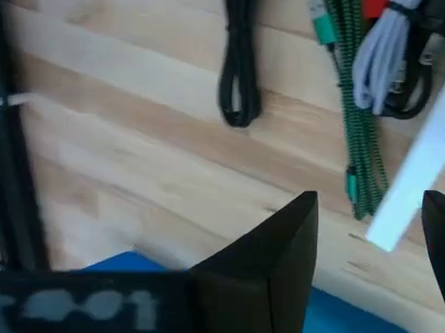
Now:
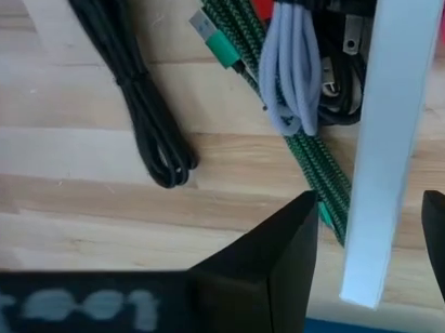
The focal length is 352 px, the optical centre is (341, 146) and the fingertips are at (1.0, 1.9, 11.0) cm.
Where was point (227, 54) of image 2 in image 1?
[326, 35]
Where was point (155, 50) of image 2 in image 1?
[264, 14]
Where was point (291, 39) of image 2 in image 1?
[390, 38]
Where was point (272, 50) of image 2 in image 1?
[374, 41]
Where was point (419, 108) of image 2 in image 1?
out of view
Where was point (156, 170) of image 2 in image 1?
[225, 110]
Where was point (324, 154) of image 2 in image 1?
[371, 137]
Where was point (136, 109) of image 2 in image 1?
[232, 55]
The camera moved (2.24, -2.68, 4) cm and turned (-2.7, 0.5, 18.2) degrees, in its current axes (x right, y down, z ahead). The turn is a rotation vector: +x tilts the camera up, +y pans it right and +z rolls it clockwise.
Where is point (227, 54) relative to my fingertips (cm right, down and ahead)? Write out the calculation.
Same point in image 1: (326, 35)
Lens distortion: small
With the camera's turn undone = (326, 35) rotated by (2.7, -0.5, -18.2) degrees = (286, 28)
Disparity in x = 286 − 227 = 59 px
Pixels from centre = 286 − 341 = -55 px
Depth = (focal length × move right − pixels from centre × move ahead) ÷ disparity = (352 × 2.24 − (-55) × 4) ÷ 59 = (788.48 − (-220)) ÷ 59 = 1008.48 ÷ 59 = 17.1 cm
Right of the camera = (x − centre x) × depth ÷ focal length = (227 − 341) × 17.1 ÷ 352 = -5.5 cm
Down from the camera = (y − centre y) × depth ÷ focal length = (54 − 146) × 17.1 ÷ 352 = -4.5 cm
Offset = (right, down, depth) − fingertips = (-5.5, -4.5, 17.1) − (1.0, 1.9, 11.0) = (-6.5, -6.4, 6.1) cm
Would the fingertips close on that exact spot? no
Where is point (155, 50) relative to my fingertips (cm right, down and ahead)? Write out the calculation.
Same point in image 1: (264, 14)
Lens distortion: small
With the camera's turn undone = (264, 14) rotated by (2.7, -0.5, -18.2) degrees = (219, 27)
Disparity in x = 219 − 155 = 64 px
Pixels from centre = 219 − 341 = -122 px
Depth = (focal length × move right − pixels from centre × move ahead) ÷ disparity = (352 × 2.24 − (-122) × 4) ÷ 64 = (788.48 − (-488)) ÷ 64 = 1276.48 ÷ 64 = 19.9 cm
Right of the camera = (x − centre x) × depth ÷ focal length = (155 − 341) × 19.9 ÷ 352 = -10.5 cm
Down from the camera = (y − centre y) × depth ÷ focal length = (50 − 146) × 19.9 ÷ 352 = -5.4 cm
Offset = (right, down, depth) − fingertips = (-10.5, -5.4, 19.9) − (1.0, 1.9, 11.0) = (-11.5, -7.3, 8.9) cm
Would the fingertips close on that exact spot? no
